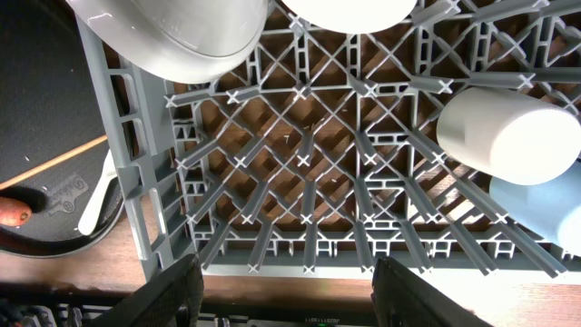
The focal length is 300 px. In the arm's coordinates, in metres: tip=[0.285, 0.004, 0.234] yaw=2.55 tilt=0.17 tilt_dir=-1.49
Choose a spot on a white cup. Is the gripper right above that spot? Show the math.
White cup: at (509, 134)
Where the gripper would land: (308, 155)
Error right in the image ≈ 0.131 m
Error up in the image ≈ 0.024 m
Image right, in the arm's axes = (cos(yaw), sin(yaw)) = (cos(2.55), sin(2.55)) = (-0.830, 0.558)
Image up, in the arm's axes = (-sin(yaw), cos(yaw)) = (-0.558, -0.830)
Move = error right × image right + error up × image up = 0.131 × (-0.830, 0.558) + 0.024 × (-0.558, -0.830) = (-0.122, 0.053) m
New position = tip + move = (0.285, 0.004) + (-0.122, 0.053) = (0.163, 0.057) m
Distance to move = √((-0.122)² + 0.053²) = 0.133 m
Lined up (within 0.02 m)? 0.133 ≥ 0.02, so no
